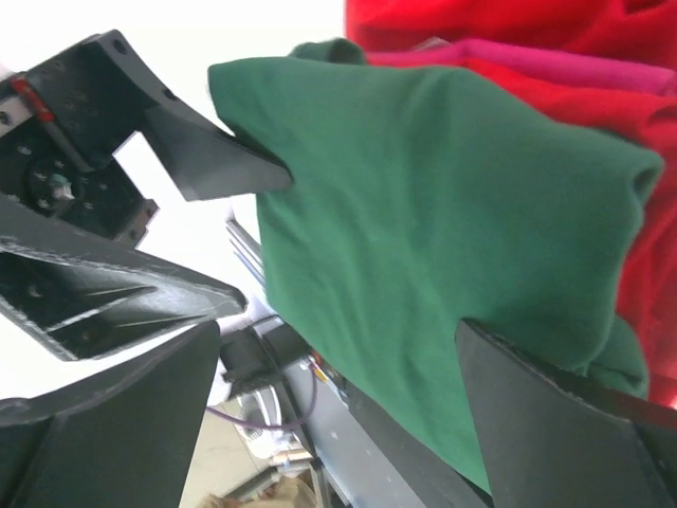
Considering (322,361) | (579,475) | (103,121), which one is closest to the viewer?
(579,475)

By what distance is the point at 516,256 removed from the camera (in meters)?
0.12

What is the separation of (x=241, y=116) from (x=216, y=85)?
22 mm

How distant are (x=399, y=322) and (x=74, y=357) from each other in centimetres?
14.5

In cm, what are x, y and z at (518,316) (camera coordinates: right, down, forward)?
(5.6, 1.8, 12.8)

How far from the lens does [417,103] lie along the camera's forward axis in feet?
0.47

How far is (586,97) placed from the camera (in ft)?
0.40

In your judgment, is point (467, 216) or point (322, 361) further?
point (322, 361)

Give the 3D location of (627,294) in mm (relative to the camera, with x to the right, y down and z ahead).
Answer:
(99, 12, 140)

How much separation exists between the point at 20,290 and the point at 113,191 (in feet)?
0.29

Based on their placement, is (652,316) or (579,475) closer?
(579,475)

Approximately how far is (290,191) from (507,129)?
0.14 m

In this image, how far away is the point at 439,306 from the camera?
0.550 ft

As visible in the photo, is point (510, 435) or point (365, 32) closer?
point (510, 435)

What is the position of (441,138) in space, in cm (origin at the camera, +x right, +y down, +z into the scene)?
(3.5, -4.1, 14.0)

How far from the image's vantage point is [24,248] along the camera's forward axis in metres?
0.14

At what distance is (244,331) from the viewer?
0.56m

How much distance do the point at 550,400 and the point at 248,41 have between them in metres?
0.45

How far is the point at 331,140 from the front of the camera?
18.3cm

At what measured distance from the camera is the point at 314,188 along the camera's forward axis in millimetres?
220

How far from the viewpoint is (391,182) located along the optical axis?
6.50 inches

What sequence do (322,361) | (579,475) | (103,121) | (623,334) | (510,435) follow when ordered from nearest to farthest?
(579,475), (510,435), (623,334), (103,121), (322,361)

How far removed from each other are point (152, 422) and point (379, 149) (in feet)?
0.39
